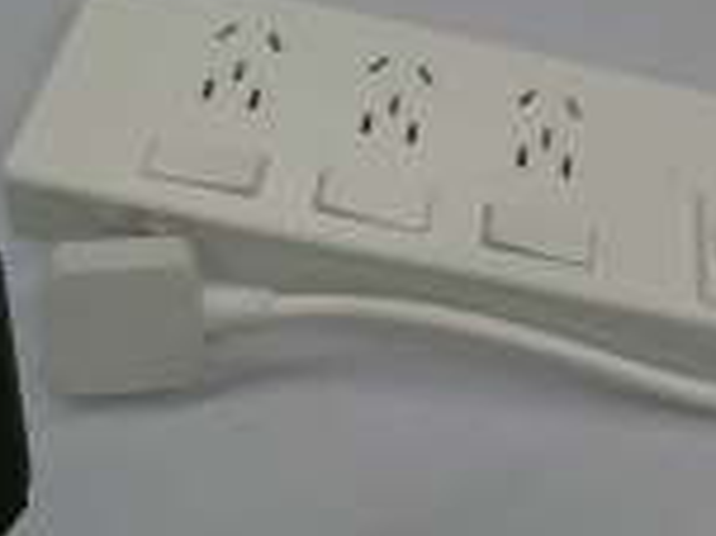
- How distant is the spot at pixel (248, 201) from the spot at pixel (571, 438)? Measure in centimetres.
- That's roughly 10.2 cm.
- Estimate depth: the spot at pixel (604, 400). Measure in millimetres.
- 269 mm.
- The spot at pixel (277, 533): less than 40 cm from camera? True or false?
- true
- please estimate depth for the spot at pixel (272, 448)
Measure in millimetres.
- About 254 mm.
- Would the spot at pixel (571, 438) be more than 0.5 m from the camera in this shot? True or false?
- false
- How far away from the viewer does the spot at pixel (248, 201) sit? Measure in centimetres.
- Around 26.5 cm.
